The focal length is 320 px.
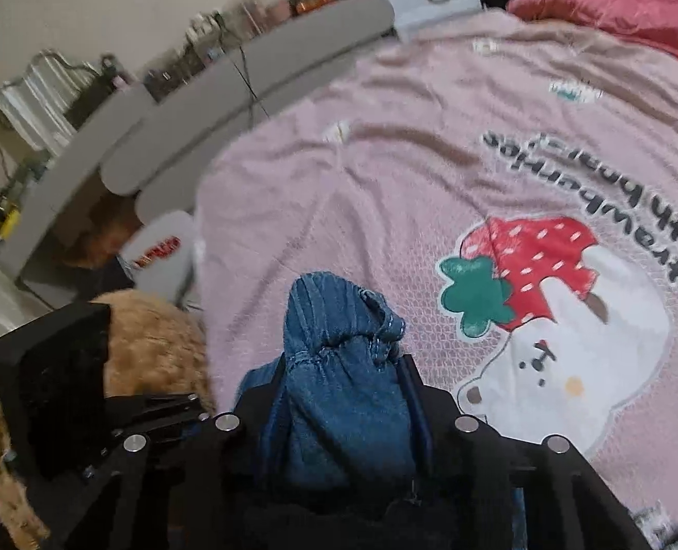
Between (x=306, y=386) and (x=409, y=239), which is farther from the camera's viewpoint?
(x=409, y=239)

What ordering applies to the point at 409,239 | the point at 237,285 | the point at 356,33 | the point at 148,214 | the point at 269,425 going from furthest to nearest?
1. the point at 148,214
2. the point at 356,33
3. the point at 237,285
4. the point at 409,239
5. the point at 269,425

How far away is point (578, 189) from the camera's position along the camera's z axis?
17.3cm

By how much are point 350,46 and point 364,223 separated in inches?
40.24

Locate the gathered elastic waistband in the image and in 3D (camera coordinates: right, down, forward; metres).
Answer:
(334, 307), at (-0.002, 0.013, 0.125)

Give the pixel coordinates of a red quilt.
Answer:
[649, 13]

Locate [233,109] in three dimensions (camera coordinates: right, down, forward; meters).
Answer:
(-0.355, -0.556, 0.916)

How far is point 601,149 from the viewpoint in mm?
169

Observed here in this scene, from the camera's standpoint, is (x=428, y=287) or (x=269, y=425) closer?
(x=269, y=425)

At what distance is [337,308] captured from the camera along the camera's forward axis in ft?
0.409

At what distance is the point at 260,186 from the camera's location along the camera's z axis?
12.61 inches

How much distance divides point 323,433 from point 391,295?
111mm

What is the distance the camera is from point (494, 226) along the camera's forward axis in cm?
19.2

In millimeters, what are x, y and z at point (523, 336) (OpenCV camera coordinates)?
(97, 32, 144)

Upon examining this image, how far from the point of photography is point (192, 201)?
1050mm

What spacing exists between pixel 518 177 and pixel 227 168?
0.349 meters

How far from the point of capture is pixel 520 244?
0.583ft

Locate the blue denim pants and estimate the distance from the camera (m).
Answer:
(345, 374), 0.104 m

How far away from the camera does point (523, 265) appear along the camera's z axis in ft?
0.555

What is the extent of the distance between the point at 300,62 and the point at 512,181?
978 mm
